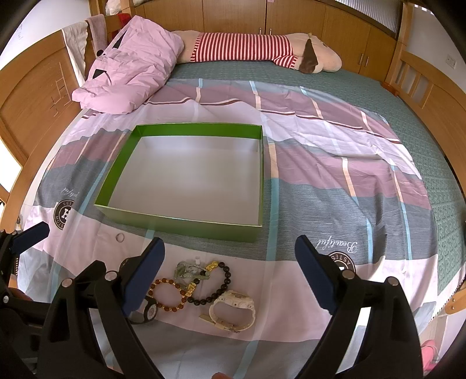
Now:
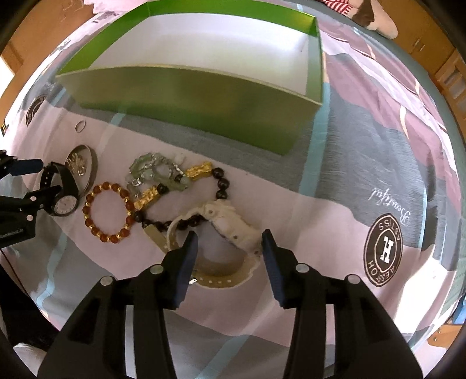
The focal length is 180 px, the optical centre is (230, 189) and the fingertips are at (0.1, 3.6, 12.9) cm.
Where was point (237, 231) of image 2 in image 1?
[235, 302]
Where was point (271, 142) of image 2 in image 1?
[245, 238]
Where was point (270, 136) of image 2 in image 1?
[243, 238]
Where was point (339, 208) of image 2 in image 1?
[290, 262]
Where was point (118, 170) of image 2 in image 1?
[166, 270]
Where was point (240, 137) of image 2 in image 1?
[228, 240]
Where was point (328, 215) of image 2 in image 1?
[284, 268]
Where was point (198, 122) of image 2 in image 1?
[203, 236]
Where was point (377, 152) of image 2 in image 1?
[320, 213]
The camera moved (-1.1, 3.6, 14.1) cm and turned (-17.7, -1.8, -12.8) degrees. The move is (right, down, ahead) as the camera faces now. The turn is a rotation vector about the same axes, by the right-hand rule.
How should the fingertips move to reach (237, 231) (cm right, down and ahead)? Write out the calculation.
In image 1: (235, 302)
Lens distortion: too large to triangulate
Estimated depth ≈ 10.9 cm
Right of the camera = (x - centre x) * depth / focal length = (237 - 230) * 10.9 / 180 = 0.4 cm
Down from the camera = (y - centre y) * depth / focal length = (231 - 189) * 10.9 / 180 = 2.5 cm
Offset = (right, down, depth) - fingertips = (0.4, 2.5, 10.9) - (0.1, 3.6, 12.9) = (0.3, -1.1, -2.0) cm
Between the fingers? maybe
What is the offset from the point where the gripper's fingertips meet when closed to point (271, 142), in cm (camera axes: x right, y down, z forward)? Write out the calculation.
In image 1: (245, 238)
Lens distortion: too large to triangulate
Estimated depth ≈ 14.5 cm
Right of the camera = (x - centre x) * depth / focal length = (271 - 230) * 14.5 / 180 = 3.3 cm
Down from the camera = (y - centre y) * depth / focal length = (142 - 189) * 14.5 / 180 = -3.8 cm
Offset = (right, down, depth) - fingertips = (3.3, -3.8, 14.5) - (0.1, 3.6, 12.9) = (3.2, -7.4, 1.6) cm
Between the fingers? no
